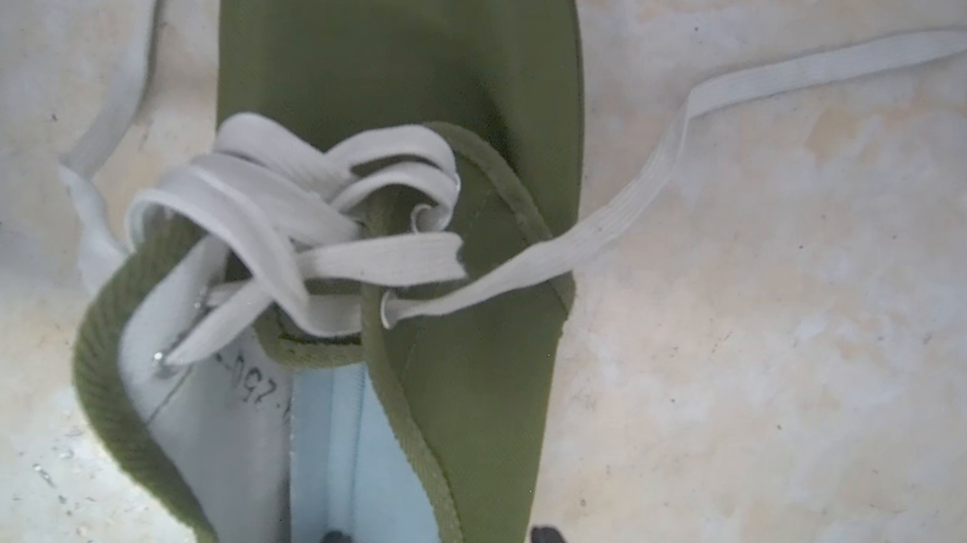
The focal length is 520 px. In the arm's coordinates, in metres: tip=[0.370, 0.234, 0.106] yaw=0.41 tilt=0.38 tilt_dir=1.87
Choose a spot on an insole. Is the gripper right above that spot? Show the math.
Insole: pixel (372, 516)
Spot straight below the gripper: (445, 487)
Error right in the picture ≈ -0.020 m
Error up in the picture ≈ -0.035 m
Picture right, in the arm's axes = (cos(yaw), sin(yaw)) = (cos(0.41), sin(0.41)) = (0.917, 0.399)
Picture up, in the arm's axes = (-sin(yaw), cos(yaw)) = (-0.399, 0.917)
Move = error right · picture right + error up · picture up = -0.020 · (0.917, 0.399) + (-0.035) · (-0.399, 0.917) = (-0.004, -0.040) m
New position = tip + move = (0.370, 0.234) + (-0.004, -0.040) = (0.366, 0.194) m
Length of the move = √((-0.004)² + (-0.040)²) = 0.040 m
Lined up (within 0.02 m)? 0.040 ≥ 0.02, so no
